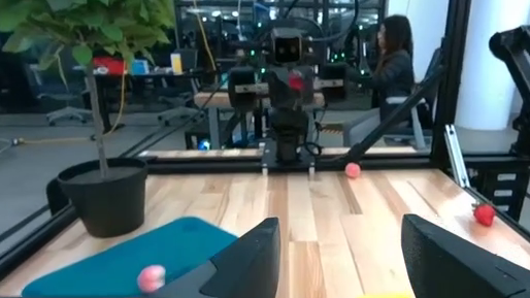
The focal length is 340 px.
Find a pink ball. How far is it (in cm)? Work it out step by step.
Position in the image: (153, 273)
Endpoints: (137, 278), (164, 278)
Size in pixels = 164 − 137 = 27 px
Physical size ≈ 3.1 cm
Distance from the camera = focal length × physical size ÷ size in pixels = 340 × 3.1 ÷ 27 = 39.0 cm
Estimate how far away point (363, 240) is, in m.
0.521
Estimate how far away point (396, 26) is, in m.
2.487
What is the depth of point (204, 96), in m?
2.079
